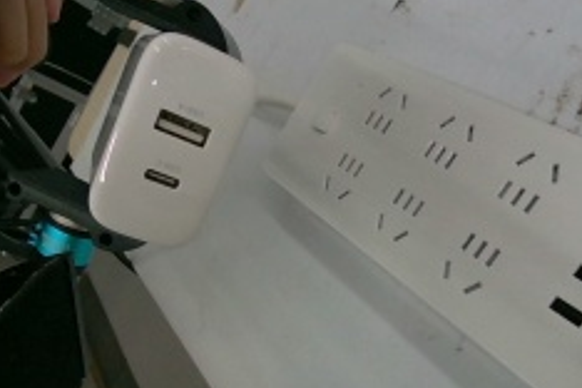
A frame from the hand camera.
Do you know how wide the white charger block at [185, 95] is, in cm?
2.9 centimetres

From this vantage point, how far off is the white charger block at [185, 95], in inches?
4.7 inches

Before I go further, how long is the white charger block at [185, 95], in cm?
4.6 centimetres

